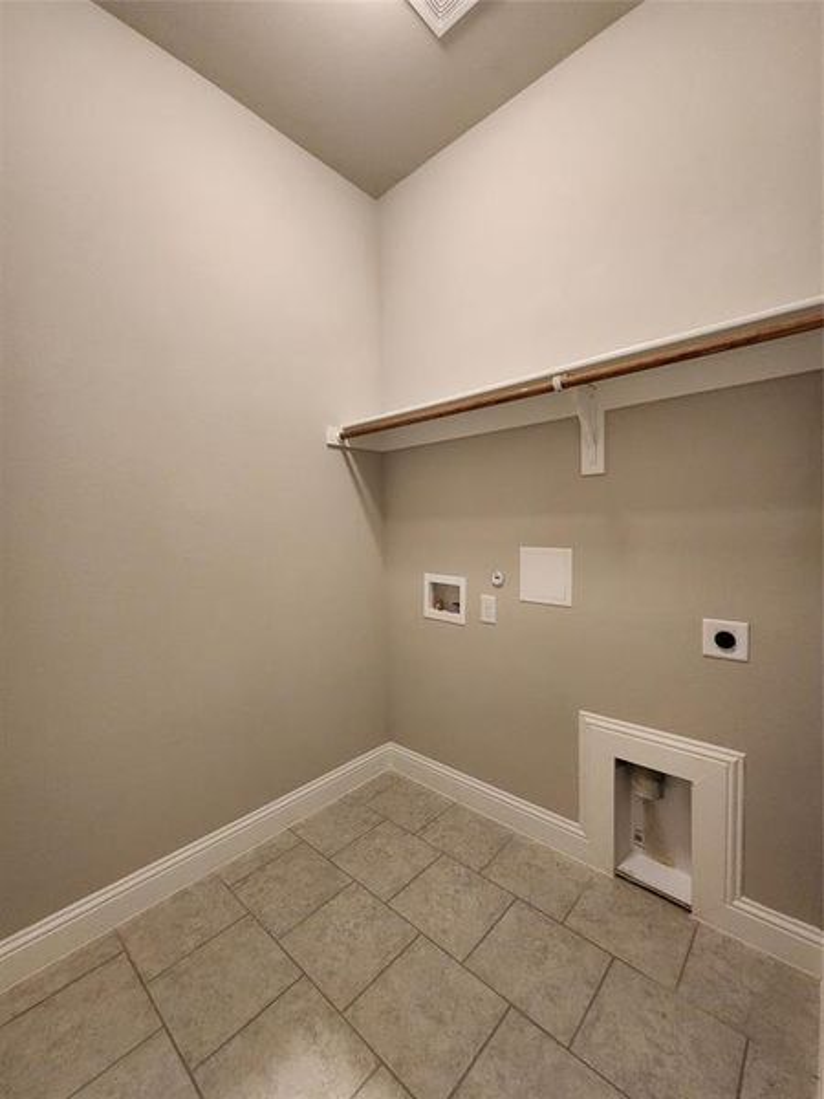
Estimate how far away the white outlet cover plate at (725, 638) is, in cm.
128.9
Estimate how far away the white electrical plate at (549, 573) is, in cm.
165.3
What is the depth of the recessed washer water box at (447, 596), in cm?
199.9
